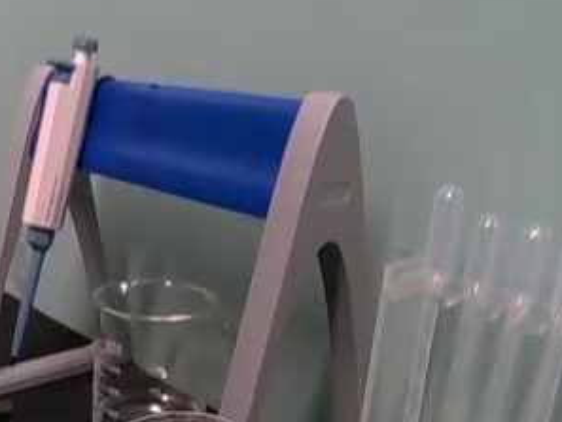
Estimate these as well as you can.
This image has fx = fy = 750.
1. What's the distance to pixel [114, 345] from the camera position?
Around 49.2 centimeters.
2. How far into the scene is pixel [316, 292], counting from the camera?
Around 52.9 centimeters.
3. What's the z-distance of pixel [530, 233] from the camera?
Around 37.2 centimeters.
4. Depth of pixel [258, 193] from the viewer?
Around 42.5 centimeters.
